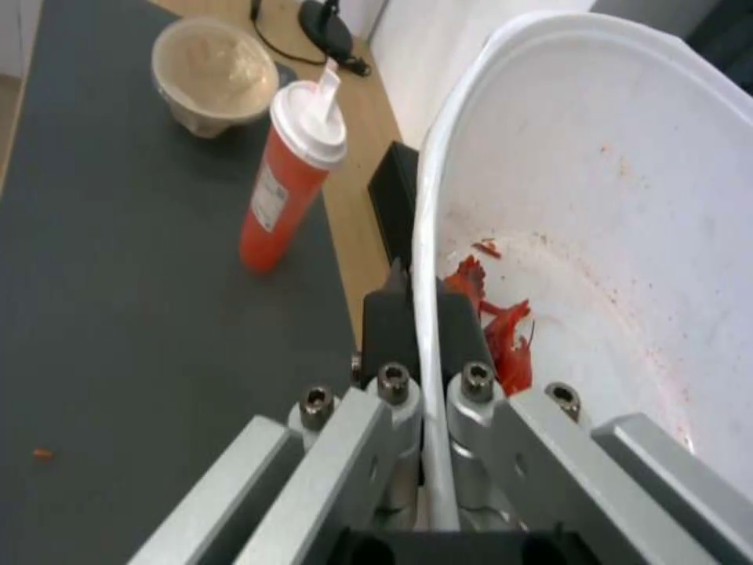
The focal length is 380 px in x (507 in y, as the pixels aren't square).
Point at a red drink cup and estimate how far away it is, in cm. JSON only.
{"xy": [289, 184], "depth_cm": 42.7}
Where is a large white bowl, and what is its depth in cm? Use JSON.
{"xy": [597, 195], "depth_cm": 20.0}
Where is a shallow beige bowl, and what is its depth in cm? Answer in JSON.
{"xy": [212, 74], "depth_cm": 61.2}
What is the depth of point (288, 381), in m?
0.474
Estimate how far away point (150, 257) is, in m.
0.448
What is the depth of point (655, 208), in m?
0.193
